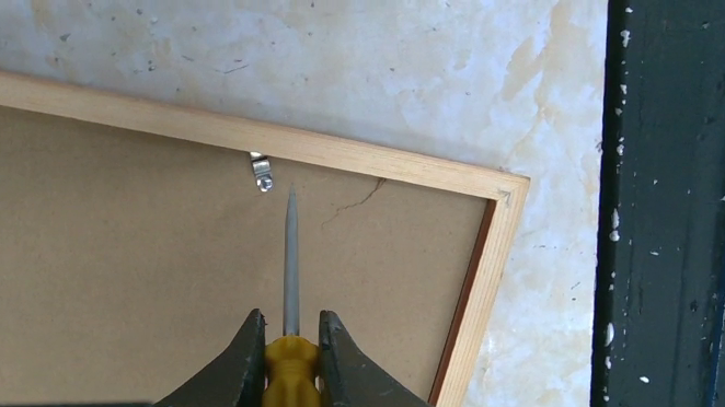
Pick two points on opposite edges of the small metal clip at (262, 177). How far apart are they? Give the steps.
True span ≈ 1.9 cm
Edges: (258, 152), (265, 192)
Apparent span = √((265 - 258)² + (192 - 152)²) = 41 px
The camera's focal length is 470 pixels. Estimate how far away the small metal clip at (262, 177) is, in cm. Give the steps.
Distance = focal length · true span / apparent span = 470 · 1.9 / 41 = 21.8 cm
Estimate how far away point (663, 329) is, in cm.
27.0
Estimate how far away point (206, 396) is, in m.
0.083
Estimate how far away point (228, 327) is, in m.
0.250
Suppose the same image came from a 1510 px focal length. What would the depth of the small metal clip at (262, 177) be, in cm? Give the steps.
Distance = focal length · true span / apparent span = 1510 · 1.9 / 41 = 70.0 cm
